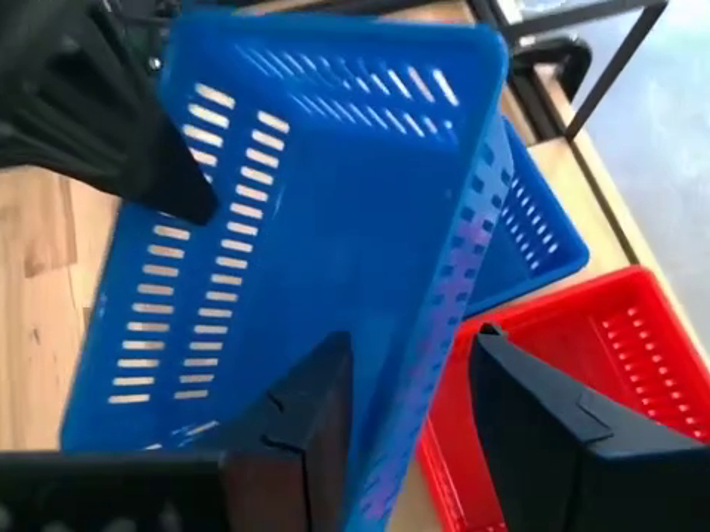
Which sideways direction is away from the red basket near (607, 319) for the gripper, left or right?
left

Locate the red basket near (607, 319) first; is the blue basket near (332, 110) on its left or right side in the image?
left

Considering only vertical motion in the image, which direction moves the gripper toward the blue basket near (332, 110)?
up

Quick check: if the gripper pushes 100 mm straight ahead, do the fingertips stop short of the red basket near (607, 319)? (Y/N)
Y

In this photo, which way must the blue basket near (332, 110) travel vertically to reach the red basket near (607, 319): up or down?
down

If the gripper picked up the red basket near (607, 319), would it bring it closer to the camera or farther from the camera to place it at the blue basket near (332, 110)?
closer

